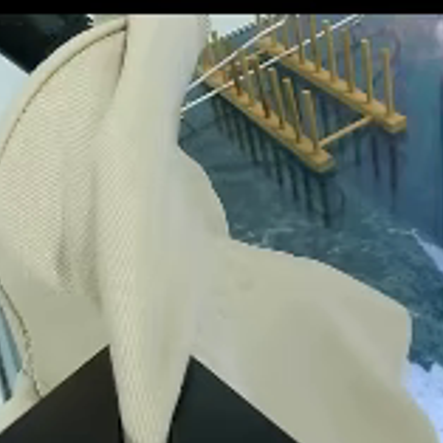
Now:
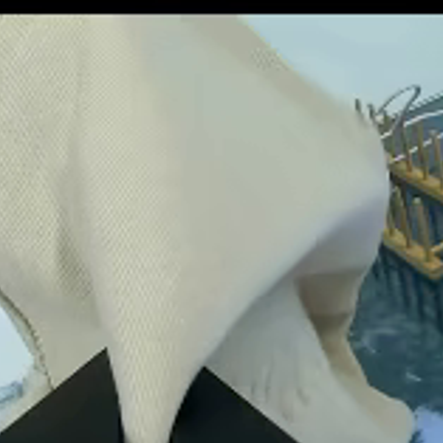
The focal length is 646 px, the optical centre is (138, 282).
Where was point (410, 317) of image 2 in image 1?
[302, 214]
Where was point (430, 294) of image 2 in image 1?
[317, 189]
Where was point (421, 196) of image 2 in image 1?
[312, 88]
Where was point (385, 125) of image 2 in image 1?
[277, 17]
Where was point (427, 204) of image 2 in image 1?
[317, 97]
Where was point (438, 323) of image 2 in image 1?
[326, 218]
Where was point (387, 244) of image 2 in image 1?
[277, 137]
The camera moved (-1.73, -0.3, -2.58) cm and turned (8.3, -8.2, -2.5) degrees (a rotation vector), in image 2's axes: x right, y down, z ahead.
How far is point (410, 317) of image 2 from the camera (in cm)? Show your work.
In image 1: (302, 214)
Lens distortion: small
Corrected for the turn = (302, 214) rotated by (-8.3, 8.2, 2.5) degrees = (405, 317)
Disparity in x = 405 - 410 = -5 px, too small to triangulate
Depth ~ 72.7 cm
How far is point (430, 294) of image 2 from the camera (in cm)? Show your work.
In image 1: (317, 189)
Lens distortion: small
Corrected for the turn = (317, 189) rotated by (-8.3, 8.2, 2.5) degrees = (421, 291)
Disparity in x = 421 - 430 = -9 px, too small to triangulate
Depth ~ 74.5 cm
